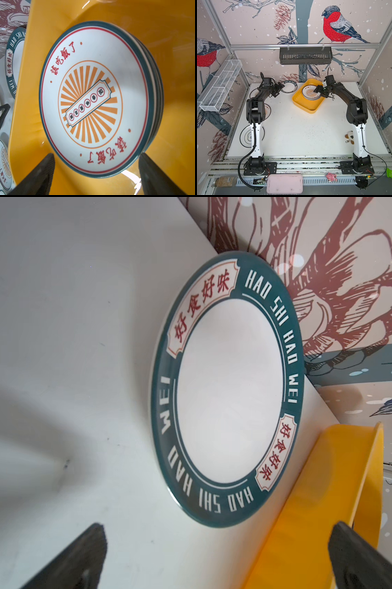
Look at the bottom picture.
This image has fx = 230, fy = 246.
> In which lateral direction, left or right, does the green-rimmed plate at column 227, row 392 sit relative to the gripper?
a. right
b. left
a.
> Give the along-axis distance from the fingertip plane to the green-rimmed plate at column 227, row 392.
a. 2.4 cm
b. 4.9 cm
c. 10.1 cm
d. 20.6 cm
c.
